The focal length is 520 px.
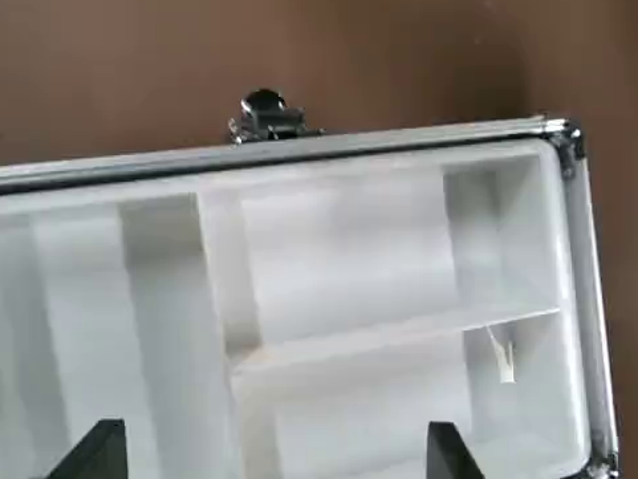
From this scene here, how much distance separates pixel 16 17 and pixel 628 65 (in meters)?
0.382

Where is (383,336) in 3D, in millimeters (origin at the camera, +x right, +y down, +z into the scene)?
(28, 41, 218)

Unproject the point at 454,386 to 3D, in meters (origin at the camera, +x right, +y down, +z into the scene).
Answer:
(0.062, 0.068, 0.234)

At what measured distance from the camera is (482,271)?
23.6 cm

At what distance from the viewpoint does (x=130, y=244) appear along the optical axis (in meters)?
0.203

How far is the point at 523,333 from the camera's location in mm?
234

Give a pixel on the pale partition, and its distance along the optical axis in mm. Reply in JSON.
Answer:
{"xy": [280, 323], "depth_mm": 216}

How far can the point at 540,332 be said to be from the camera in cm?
22.7

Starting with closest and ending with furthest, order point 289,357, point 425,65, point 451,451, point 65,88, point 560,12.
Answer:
point 451,451
point 289,357
point 65,88
point 425,65
point 560,12

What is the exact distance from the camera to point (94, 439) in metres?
0.123

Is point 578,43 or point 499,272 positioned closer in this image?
point 499,272

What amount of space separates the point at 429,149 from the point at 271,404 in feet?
0.403

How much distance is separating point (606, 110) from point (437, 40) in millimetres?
131

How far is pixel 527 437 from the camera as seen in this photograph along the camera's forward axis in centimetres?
23.4

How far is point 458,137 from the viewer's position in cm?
20.2

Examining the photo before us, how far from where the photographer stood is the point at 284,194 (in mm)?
212

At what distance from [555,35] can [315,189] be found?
0.238 m
